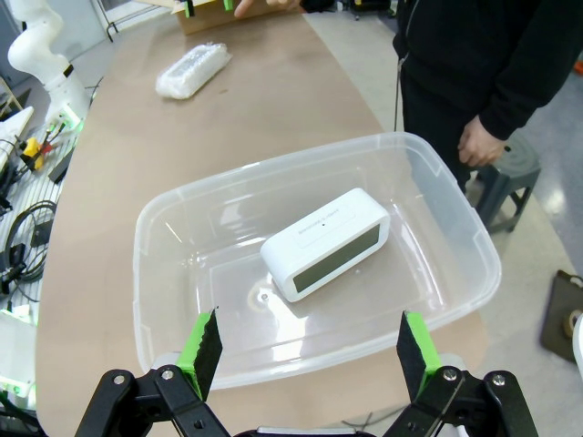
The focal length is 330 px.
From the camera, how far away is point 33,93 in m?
2.84

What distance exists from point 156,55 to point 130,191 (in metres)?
0.53

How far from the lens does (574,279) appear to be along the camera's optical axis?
110.3 cm

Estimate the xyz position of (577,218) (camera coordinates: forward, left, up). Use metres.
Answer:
(1.293, -1.528, 0.047)

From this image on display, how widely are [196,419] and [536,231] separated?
1.71 metres

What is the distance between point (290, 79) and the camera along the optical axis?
60.4 centimetres

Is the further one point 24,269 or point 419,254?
point 24,269

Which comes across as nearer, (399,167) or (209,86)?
(399,167)

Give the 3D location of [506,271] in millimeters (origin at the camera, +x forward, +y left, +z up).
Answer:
(1212, -924, -194)

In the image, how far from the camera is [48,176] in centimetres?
78.4

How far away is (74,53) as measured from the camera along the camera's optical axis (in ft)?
9.89

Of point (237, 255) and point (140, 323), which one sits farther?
point (237, 255)

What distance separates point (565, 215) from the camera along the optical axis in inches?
51.63

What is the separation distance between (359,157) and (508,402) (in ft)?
1.03

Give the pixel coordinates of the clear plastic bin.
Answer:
(182,273)

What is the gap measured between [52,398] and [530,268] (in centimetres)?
164.6

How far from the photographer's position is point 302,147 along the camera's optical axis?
0.49 meters

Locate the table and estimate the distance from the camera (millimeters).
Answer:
(137,137), 577 millimeters

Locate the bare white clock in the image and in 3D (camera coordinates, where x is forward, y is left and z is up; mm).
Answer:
[325, 243], at (319, -33, -16)

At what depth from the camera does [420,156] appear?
336 millimetres
